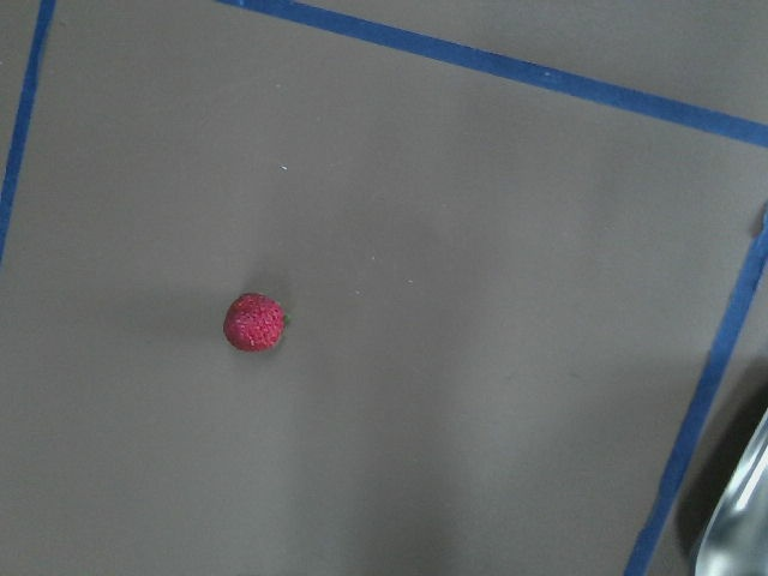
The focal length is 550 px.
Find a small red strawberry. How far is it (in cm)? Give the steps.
Pixel: (255, 323)
Opposite edges: (241, 350), (267, 297)
Span in pixels = √((267 − 241)² + (350 − 297)²) = 59 px
Physical span ≈ 3.0 cm
Distance = focal length × physical span ÷ span in pixels = 550 × 3.0 ÷ 59 = 28.0 cm
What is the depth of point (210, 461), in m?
0.32
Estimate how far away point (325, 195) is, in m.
0.29
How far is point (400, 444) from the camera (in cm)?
30.2
